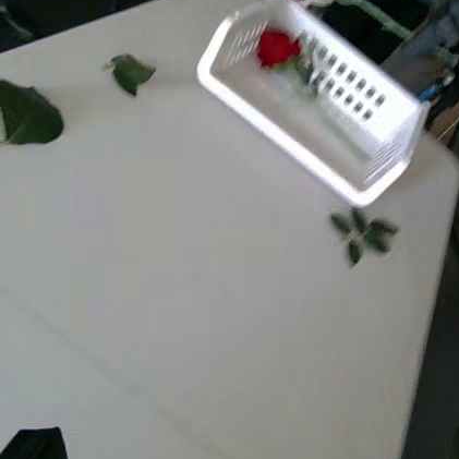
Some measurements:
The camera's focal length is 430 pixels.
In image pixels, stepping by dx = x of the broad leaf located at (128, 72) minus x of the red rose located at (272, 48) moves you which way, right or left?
left
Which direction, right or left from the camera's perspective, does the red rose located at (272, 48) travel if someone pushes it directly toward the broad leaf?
left
